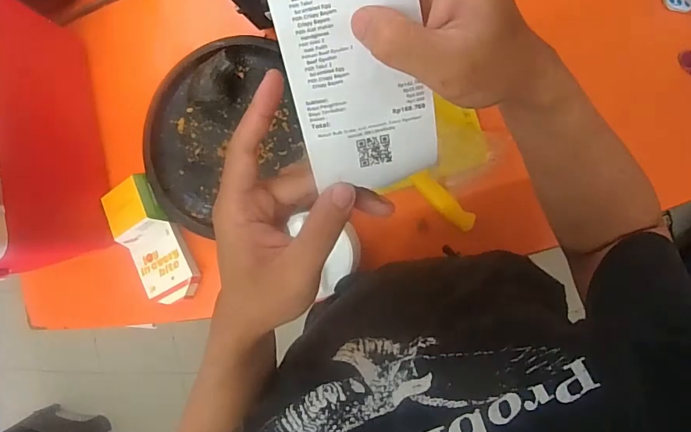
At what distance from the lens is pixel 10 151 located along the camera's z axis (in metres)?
0.589

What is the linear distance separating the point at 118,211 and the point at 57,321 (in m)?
0.341

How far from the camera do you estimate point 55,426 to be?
1.665 metres

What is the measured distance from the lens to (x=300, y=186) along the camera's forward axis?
0.317m

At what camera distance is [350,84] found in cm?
26.0

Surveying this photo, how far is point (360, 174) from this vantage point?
11.84 inches

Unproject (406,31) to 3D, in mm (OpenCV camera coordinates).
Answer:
(29, -83, 206)

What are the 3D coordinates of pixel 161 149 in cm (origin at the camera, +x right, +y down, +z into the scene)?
(-32.9, -11.6, 81.1)

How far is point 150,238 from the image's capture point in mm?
823

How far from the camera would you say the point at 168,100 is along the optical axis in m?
0.811

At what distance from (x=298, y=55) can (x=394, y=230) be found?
558 mm

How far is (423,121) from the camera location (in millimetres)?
279

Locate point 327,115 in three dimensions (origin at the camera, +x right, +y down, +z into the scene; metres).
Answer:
(-0.010, -0.058, 0.271)

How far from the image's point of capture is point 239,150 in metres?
0.285
